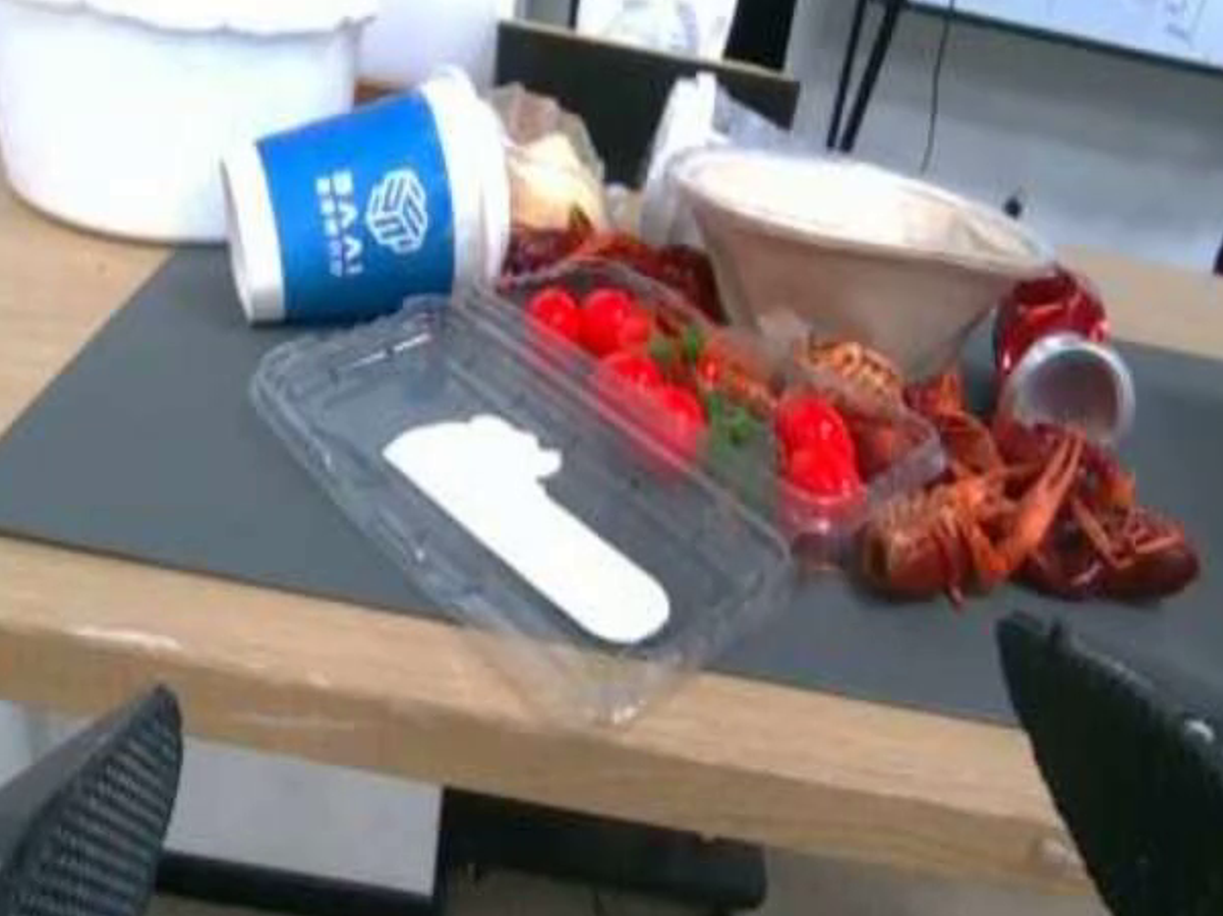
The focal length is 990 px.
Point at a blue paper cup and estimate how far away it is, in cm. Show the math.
Location: (361, 202)
Edge pixels: (232, 256), (505, 165)
Span in pixels = √((505 − 232)² + (256 − 165)²) = 288 px
Actual span ≈ 12.3 cm
Distance = focal length × actual span / span in pixels = 990 × 12.3 / 288 = 42.3 cm
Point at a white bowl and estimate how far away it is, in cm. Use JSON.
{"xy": [153, 78], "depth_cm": 45.0}
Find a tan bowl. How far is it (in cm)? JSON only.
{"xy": [855, 249], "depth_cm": 43.3}
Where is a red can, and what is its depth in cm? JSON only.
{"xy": [1063, 361], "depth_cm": 42.4}
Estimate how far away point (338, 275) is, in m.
0.43
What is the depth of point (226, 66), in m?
0.46
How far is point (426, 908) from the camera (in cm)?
116.9
